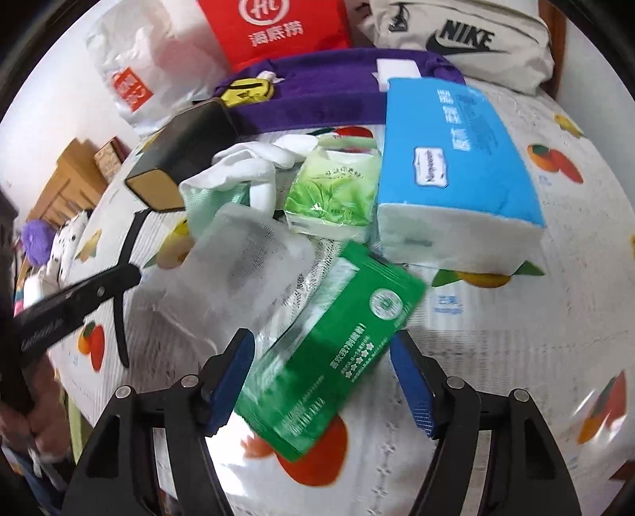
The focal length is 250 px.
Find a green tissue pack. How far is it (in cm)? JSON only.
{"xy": [333, 191], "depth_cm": 15.0}
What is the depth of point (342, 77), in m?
0.279
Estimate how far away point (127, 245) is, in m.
0.148
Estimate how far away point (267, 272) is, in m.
0.161
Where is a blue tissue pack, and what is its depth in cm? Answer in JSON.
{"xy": [457, 159], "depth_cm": 9.8}
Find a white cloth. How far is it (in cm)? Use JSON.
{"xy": [242, 171], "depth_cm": 16.5}
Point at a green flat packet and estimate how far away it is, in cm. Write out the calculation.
Position in the image: (337, 349)
Edges: (292, 323), (362, 376)
Span in the image = √((362 − 292)² + (376 − 323)²) = 88 px
True span ≈ 4.8 cm
Distance from the camera = focal length × true span ÷ span in the image = 250 × 4.8 ÷ 88 = 13.6 cm
